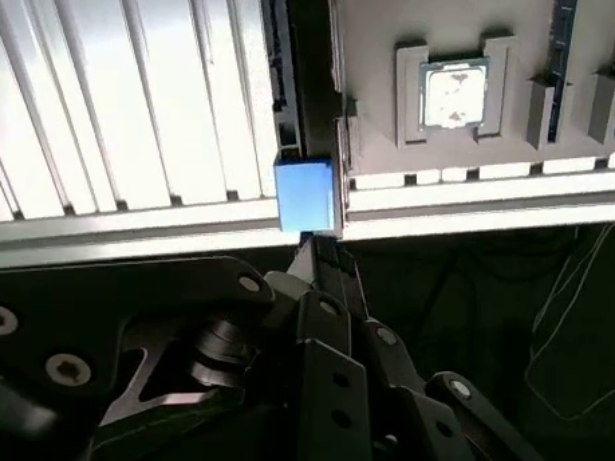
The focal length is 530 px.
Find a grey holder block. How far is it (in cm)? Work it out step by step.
Position in the image: (409, 56)
Endpoints: (412, 46), (412, 144)
Size in the image = 144 - 46 = 98 px
Actual size ≈ 5.3 cm
Depth = focal length × actual size / size in the image = 530 × 5.3 / 98 = 28.7 cm
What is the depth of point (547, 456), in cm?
163.3
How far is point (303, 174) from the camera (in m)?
0.189
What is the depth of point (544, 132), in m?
0.296
